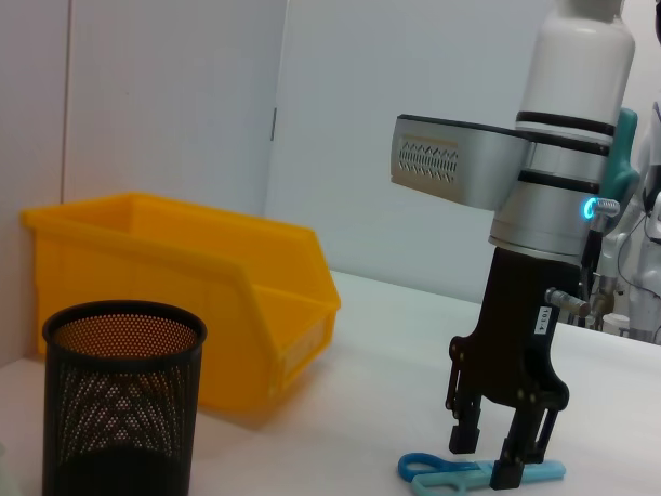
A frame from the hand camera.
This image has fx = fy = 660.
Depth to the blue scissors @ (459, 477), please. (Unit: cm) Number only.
43.3
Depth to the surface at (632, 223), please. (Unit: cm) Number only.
198.2
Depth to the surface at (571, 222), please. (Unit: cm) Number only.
35.4
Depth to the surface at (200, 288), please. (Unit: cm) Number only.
45.9
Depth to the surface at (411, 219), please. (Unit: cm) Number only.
85.6
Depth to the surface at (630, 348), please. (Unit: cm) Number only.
75.2
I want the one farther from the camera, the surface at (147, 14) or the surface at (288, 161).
surface at (288, 161)
